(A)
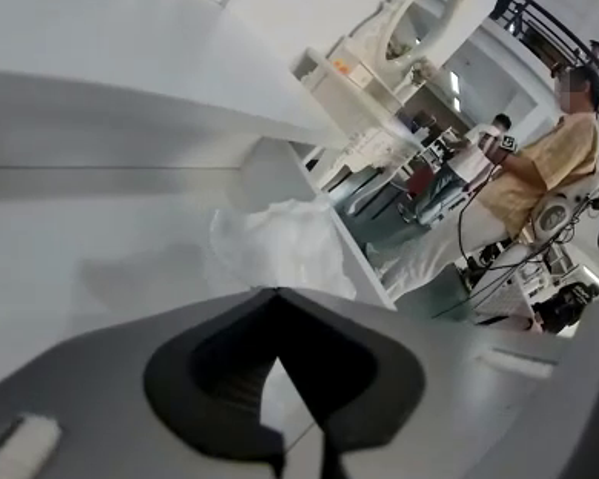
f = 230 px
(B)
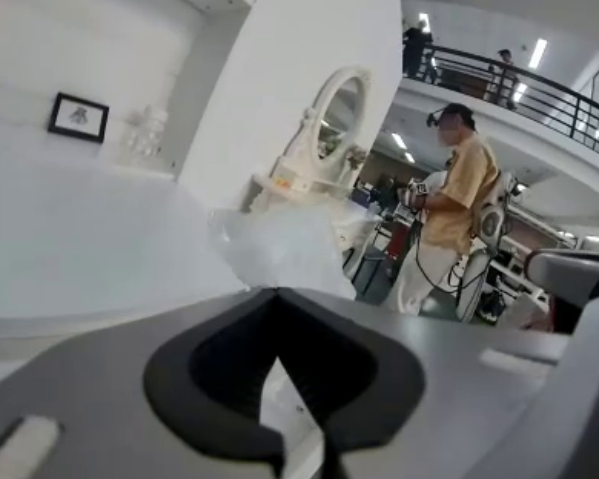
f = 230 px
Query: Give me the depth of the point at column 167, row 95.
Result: 56.1 centimeters
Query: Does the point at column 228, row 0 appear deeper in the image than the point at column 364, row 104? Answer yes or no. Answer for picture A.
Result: No
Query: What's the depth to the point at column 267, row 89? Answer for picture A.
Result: 16.3 centimeters
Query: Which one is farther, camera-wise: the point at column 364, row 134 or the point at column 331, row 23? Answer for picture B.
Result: The point at column 364, row 134
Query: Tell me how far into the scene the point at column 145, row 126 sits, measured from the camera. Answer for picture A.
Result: 15.2 centimeters
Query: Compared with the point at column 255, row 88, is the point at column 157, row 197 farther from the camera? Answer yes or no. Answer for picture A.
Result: Yes
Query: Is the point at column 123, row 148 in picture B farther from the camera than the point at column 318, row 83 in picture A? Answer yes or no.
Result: No
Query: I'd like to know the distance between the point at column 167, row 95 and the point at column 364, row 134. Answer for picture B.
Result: 168.3 centimeters
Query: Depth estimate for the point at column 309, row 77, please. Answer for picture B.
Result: 96.5 centimeters
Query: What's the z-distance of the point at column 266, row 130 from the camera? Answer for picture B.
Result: 97.4 centimeters
